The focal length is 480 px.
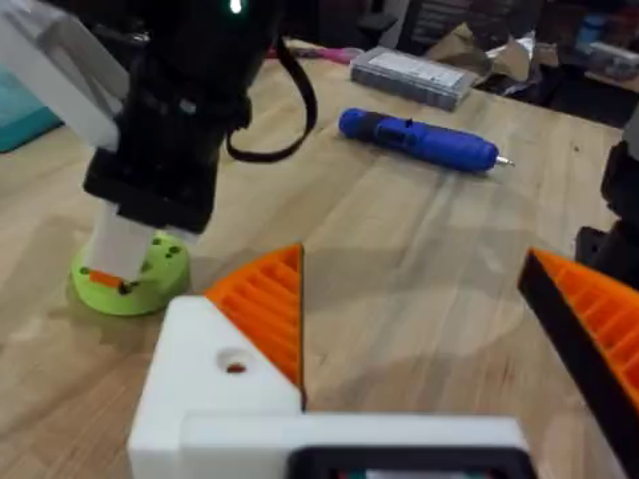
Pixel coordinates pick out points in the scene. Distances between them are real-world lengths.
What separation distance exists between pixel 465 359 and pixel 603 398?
25.7 cm

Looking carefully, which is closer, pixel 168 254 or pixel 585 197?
pixel 168 254

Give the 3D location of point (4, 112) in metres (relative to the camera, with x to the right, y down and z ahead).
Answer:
(-0.336, -0.136, 0.505)

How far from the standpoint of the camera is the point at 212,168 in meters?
0.277

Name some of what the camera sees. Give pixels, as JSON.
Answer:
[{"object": "ring", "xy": [133, 288]}]

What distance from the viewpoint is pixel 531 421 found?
13.49 inches

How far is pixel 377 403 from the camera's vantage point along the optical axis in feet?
1.097

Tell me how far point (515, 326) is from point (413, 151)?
286 mm

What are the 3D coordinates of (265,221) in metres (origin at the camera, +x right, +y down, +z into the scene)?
(-0.054, -0.018, 0.481)

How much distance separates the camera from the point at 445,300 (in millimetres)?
429

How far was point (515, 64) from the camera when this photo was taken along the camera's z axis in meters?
1.098

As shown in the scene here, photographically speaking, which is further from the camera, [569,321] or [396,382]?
[396,382]

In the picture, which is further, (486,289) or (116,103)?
(486,289)

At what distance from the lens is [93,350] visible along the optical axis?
0.331 metres

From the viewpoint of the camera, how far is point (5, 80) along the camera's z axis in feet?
1.669

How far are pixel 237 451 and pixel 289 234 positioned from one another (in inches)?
15.18

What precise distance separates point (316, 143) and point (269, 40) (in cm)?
41.2

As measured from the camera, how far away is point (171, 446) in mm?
90
